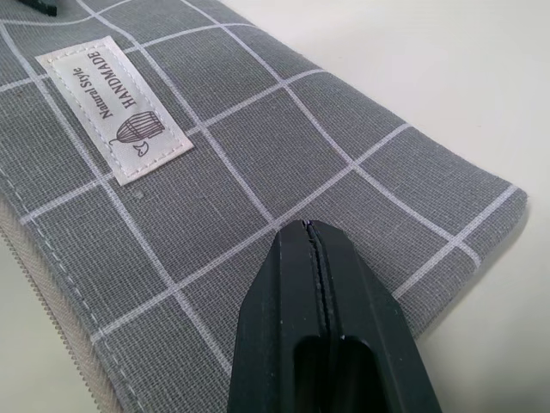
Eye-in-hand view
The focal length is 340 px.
Please identify which of the spot at pixel <199, 137> and the spot at pixel <190, 331> is nearest the camera. -> The spot at pixel <190, 331>.
Please identify which of the grid pouch at <216, 163> and the spot at pixel <49, 295> is nearest the camera. -> The spot at pixel <49, 295>.
Please identify which of the spot at pixel <98, 18> and the spot at pixel <321, 303> is nearest the camera. -> The spot at pixel <321, 303>.
Say the depth of the spot at pixel <74, 162>. In mm, please. -> Around 103 millimeters.
